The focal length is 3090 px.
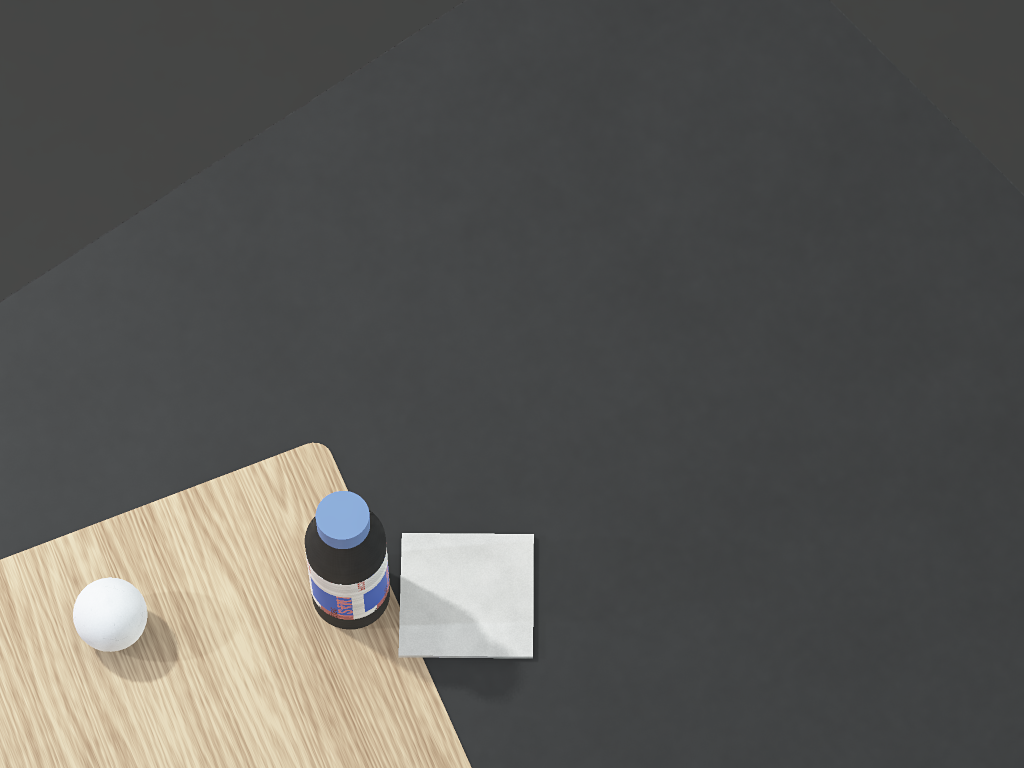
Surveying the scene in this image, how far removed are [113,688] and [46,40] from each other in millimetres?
1262

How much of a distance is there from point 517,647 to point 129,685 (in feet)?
0.743

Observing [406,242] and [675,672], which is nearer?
[675,672]

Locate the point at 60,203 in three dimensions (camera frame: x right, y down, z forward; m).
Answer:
(-0.416, -0.166, 2.849)

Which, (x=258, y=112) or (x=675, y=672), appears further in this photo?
(x=258, y=112)

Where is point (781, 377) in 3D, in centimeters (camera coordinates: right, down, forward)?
(16.5, -0.4, 188.8)

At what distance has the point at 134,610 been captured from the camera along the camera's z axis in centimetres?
177.7

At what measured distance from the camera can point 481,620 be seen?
5.937 feet

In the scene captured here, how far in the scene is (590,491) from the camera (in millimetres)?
1852

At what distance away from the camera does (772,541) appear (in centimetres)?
183.8

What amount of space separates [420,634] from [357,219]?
0.286 meters

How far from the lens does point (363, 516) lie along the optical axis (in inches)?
67.82

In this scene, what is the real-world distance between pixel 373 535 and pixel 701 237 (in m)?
0.328

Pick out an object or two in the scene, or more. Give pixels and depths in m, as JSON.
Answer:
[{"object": "tile", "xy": [466, 595], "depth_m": 1.817}, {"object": "ball", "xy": [110, 614], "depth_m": 1.769}]

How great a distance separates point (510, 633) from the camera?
1806mm

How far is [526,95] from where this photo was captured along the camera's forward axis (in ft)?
6.499

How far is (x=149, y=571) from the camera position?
1827mm

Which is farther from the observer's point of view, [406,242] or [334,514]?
[406,242]
